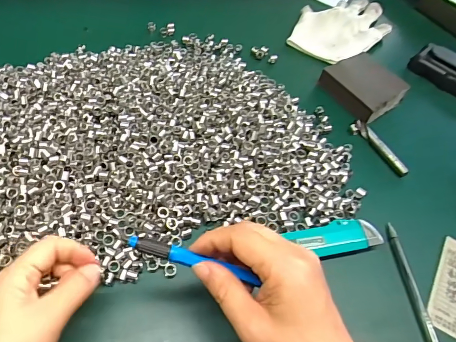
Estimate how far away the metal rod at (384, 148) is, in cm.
41.1
